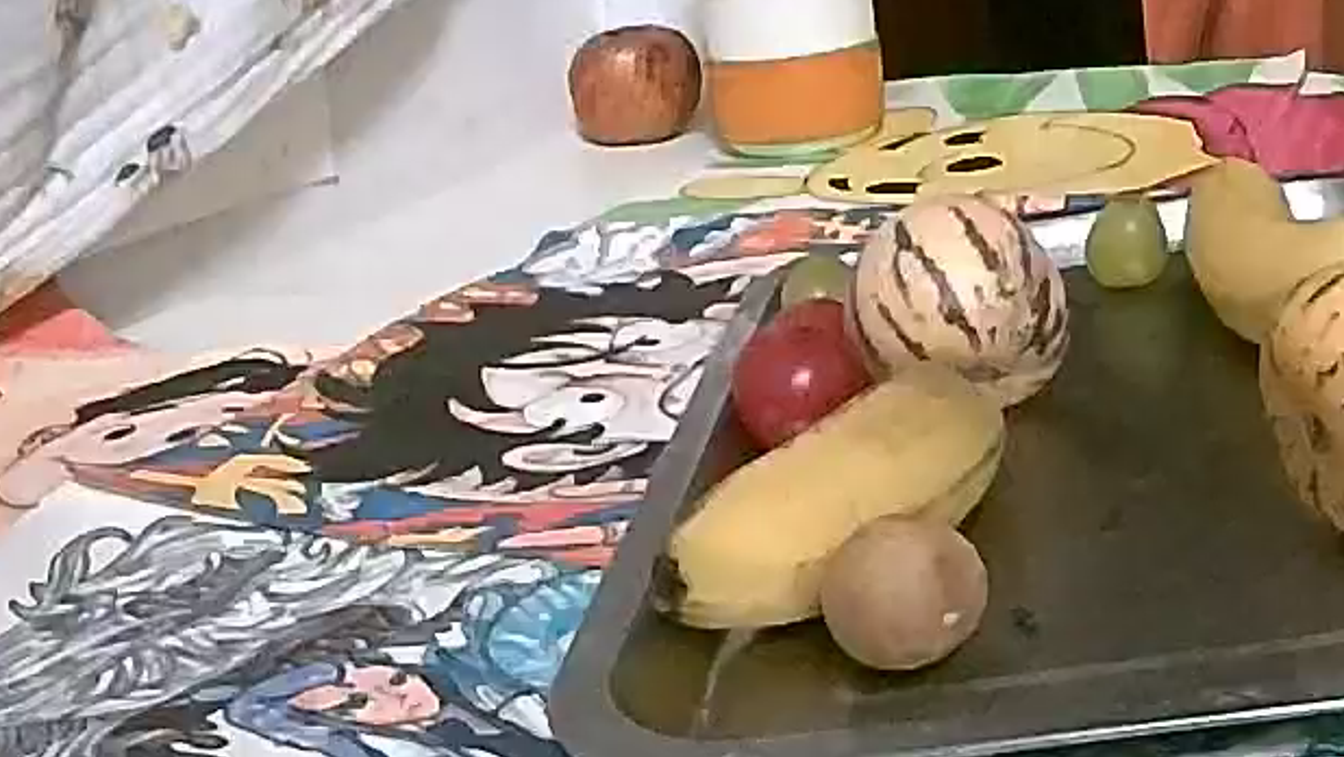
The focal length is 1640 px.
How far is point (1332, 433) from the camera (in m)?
0.274
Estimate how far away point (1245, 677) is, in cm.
24.9
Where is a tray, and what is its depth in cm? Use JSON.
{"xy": [1162, 588], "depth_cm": 29.1}
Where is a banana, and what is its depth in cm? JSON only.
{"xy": [921, 440], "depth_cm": 31.1}
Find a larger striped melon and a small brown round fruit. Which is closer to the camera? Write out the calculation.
Larger striped melon: pixel (957, 283), depth ≈ 36.0 cm
Small brown round fruit: pixel (907, 588), depth ≈ 26.6 cm
Depths: 26.6 < 36.0
Closer to the camera: small brown round fruit
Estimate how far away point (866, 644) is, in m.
0.269
